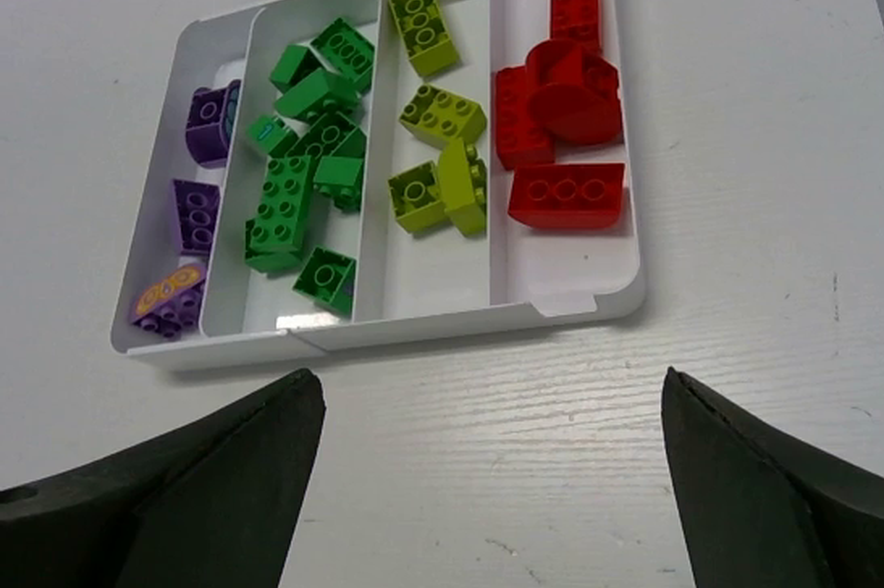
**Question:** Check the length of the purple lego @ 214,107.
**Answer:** 5.5 cm.

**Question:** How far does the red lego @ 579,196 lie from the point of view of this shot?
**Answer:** 35.4 cm.

